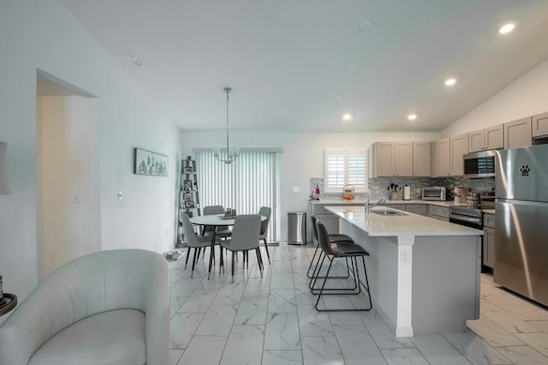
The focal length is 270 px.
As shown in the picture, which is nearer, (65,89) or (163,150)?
(65,89)

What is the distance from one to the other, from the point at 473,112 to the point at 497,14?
2.43 m

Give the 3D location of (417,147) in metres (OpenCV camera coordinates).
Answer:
(2.88, -0.70, 5.36)

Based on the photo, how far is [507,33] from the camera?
2.98 metres

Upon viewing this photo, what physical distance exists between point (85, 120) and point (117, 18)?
3.62 ft

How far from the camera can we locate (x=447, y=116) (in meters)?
5.03

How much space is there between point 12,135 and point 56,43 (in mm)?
952

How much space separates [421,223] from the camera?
2.51 m

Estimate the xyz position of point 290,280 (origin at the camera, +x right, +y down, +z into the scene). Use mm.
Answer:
(220, 1273, 3526)

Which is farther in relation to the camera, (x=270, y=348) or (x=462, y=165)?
(x=462, y=165)

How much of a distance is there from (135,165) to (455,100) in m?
5.10

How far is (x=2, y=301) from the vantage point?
5.01 ft

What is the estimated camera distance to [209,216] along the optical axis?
450 cm

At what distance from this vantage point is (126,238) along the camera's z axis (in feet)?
11.7

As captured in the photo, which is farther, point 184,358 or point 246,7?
point 246,7

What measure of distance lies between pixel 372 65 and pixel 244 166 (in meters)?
3.27

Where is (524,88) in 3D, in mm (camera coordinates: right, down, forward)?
(3562, -1334, 3746)

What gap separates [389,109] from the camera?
15.6 feet

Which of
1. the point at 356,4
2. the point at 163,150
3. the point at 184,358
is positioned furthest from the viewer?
the point at 163,150

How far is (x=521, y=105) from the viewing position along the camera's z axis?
3796 millimetres

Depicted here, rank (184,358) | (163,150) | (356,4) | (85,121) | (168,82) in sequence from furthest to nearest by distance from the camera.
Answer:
(163,150), (168,82), (85,121), (356,4), (184,358)

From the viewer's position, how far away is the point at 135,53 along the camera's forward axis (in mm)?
3211

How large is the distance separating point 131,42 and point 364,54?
105 inches
